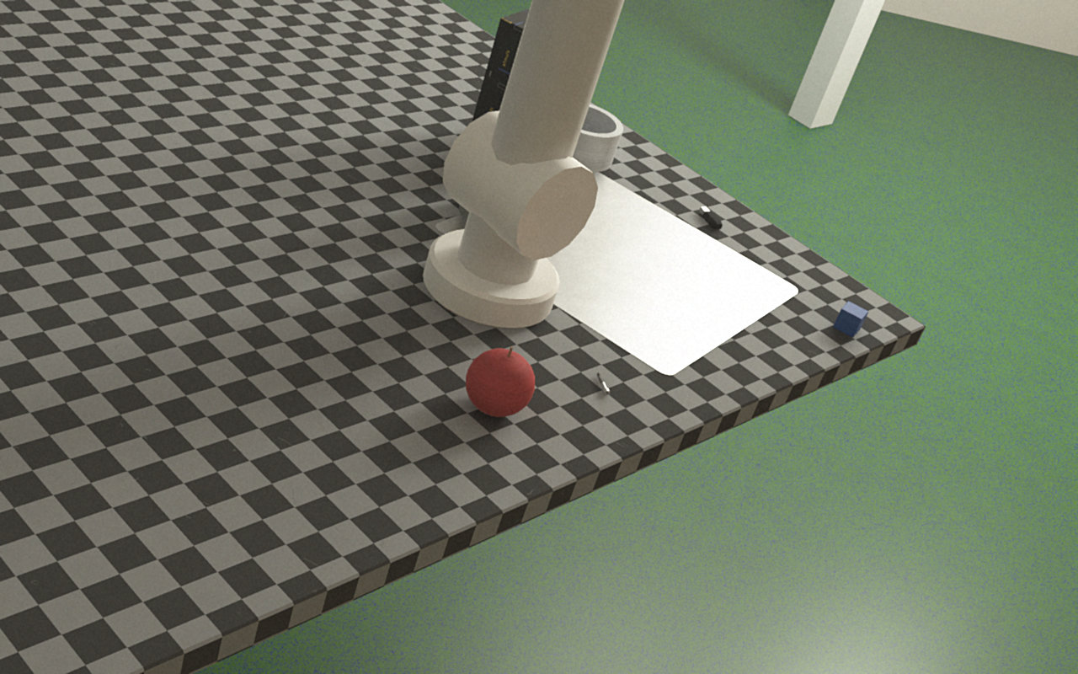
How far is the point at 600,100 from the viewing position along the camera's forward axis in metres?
3.61

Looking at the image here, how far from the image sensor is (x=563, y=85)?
1.25 m

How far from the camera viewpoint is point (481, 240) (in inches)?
52.96

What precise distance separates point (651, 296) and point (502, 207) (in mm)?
264

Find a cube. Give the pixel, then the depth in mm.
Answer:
(851, 319), 1540 mm

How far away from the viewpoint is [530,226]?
1300 mm

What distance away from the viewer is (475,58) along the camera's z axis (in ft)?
6.25

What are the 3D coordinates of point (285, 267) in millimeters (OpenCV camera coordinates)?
(-243, -67, 1348)

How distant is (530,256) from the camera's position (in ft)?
4.36

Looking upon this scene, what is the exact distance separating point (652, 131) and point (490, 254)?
7.402ft

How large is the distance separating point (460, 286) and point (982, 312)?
2151mm

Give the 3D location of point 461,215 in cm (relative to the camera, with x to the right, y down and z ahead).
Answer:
(-8.5, -13.2, 152.9)

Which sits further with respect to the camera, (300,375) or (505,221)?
(505,221)

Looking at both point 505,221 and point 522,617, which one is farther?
point 522,617

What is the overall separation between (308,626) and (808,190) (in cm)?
205.4

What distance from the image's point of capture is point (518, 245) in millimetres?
1304

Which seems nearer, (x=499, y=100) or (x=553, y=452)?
(x=553, y=452)

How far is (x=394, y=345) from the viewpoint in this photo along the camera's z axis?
4.232ft
